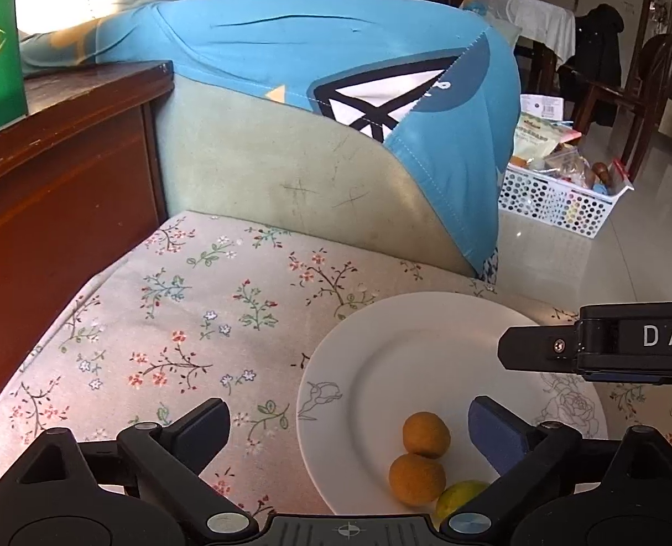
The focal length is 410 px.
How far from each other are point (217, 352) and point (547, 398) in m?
0.231

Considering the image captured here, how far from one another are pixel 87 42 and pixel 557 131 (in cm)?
106.0

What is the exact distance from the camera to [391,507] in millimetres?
188

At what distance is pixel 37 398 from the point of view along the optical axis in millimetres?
227

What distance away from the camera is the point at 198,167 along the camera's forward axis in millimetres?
376

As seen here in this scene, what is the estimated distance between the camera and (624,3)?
2770 mm

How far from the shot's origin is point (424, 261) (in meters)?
0.351

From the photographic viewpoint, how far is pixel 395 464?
19.6cm

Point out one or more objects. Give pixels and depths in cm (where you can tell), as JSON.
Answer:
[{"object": "green fruit", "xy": [460, 494]}, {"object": "blue cushion", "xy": [350, 65], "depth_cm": 27.9}, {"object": "white plate", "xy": [405, 331], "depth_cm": 28.7}]

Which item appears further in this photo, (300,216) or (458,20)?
(300,216)

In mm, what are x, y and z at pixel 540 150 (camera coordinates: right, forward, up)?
(555, 1006, 347)

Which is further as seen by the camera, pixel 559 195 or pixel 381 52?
pixel 559 195

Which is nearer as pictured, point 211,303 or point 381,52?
point 381,52

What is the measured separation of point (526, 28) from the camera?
5.772 ft

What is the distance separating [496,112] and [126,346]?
1.038 feet

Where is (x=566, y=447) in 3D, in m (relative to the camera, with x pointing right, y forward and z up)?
(0.053, 0.079, -0.040)

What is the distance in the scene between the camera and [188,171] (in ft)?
1.251

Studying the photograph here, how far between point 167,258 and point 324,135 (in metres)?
0.172
